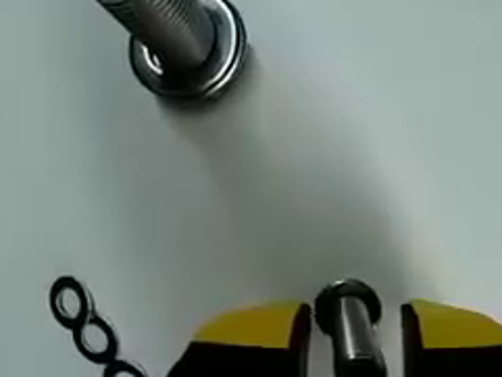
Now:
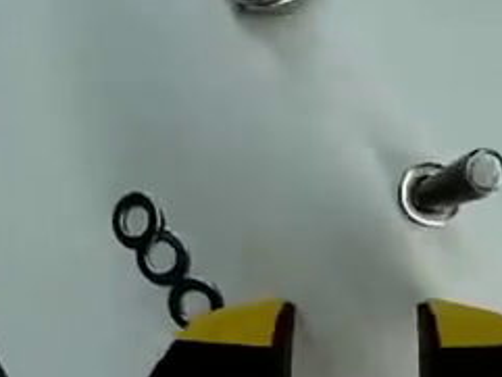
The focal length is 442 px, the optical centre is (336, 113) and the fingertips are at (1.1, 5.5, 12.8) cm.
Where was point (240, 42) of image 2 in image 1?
[165, 132]
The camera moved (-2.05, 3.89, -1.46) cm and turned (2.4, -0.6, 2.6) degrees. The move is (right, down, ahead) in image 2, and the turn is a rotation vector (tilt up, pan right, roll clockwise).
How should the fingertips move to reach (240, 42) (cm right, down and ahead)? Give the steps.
In image 1: (165, 132)
Lens distortion: small
Without the rotation = (165, 132) rotated by (-2.4, 0.6, -2.6) degrees = (171, 158)
Shift in y = 158 − 42 = 116 px
Pixels from centre = 158 − 113 = 45 px
Depth = (focal length × move down − pixels from centre × move ahead) / shift = (442 × 3.89 − 45 × (-1.46)) / 116 = (1719.38 − (-65.7)) / 116 = 1785.08 / 116 = 15.4 cm
Right of the camera = (x − centre x) × depth / focal length = (240 − 336) × 15.4 / 442 = -3.3 cm
Down from the camera = (y − centre y) × depth / focal length = (42 − 113) × 15.4 / 442 = -2.5 cm
From the fingertips = (right, down, depth) − fingertips = (-3.3, -2.5, 15.4) − (1.1, 5.5, 12.8) = (-4.4, -8.0, 2.6) cm
Between the fingers? no
